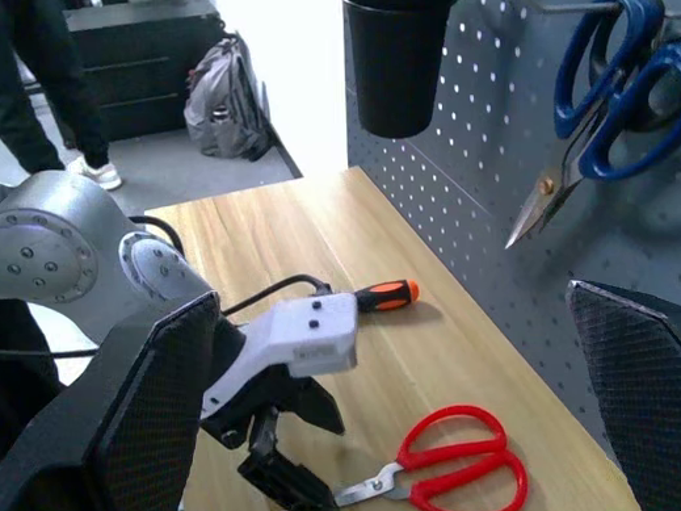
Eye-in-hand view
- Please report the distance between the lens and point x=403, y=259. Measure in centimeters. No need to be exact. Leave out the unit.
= 55
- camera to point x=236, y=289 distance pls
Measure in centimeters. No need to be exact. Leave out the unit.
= 53
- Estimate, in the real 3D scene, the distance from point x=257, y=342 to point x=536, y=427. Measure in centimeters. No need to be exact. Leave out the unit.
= 23
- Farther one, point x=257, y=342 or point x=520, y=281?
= point x=520, y=281
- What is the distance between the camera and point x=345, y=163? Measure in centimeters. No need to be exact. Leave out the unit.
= 78
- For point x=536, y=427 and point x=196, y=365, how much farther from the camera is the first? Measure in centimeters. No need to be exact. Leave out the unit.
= 29
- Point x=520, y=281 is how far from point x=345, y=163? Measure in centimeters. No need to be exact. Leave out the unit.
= 42
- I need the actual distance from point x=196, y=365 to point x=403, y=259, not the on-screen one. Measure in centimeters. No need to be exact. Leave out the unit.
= 47
